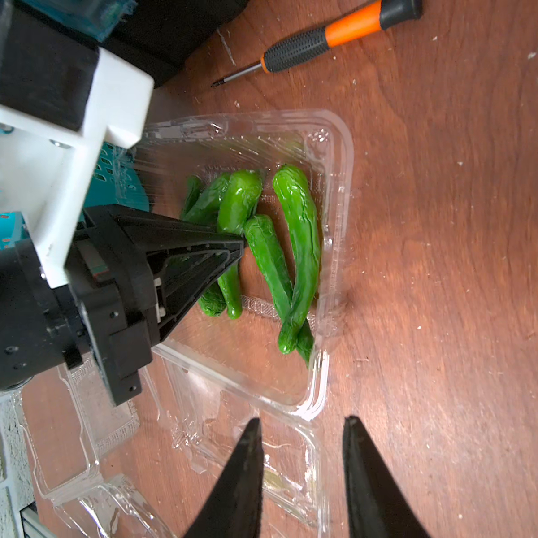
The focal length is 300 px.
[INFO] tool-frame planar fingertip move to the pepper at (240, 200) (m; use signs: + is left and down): [0.049, -0.036]
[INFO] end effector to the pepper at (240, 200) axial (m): 0.133
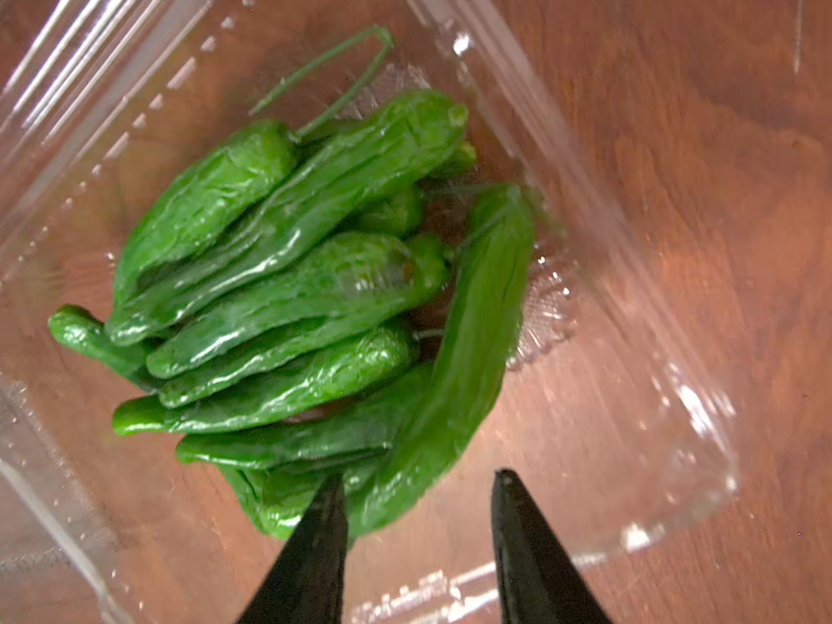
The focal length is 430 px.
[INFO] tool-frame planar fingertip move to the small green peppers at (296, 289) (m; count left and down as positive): [0.036, -0.032]
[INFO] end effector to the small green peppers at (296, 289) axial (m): 0.033
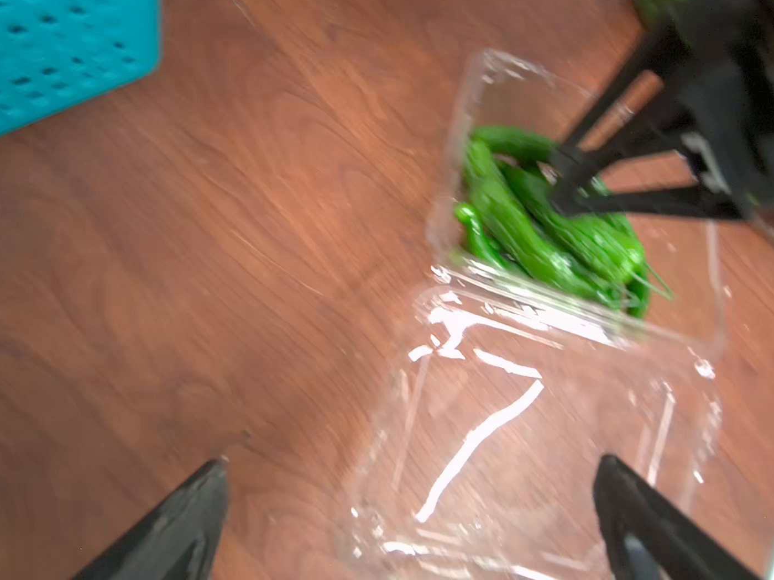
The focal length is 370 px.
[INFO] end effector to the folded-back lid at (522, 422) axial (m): 0.085
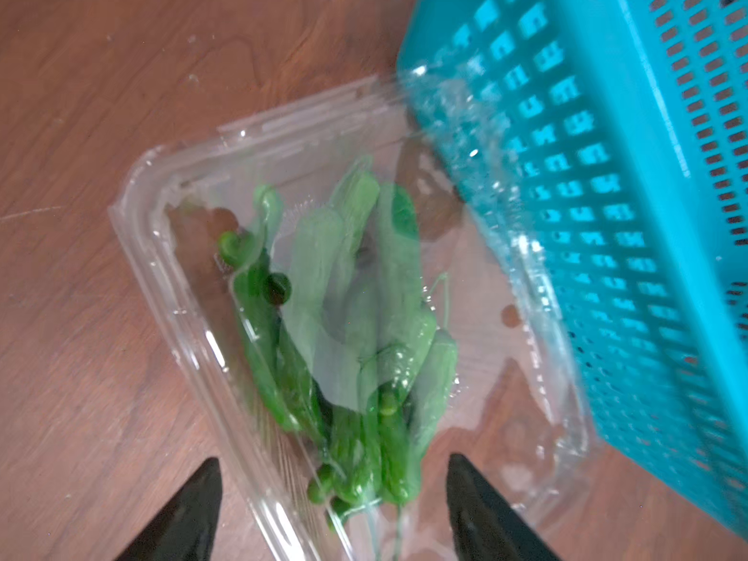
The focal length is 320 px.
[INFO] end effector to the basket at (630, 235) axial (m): 0.044
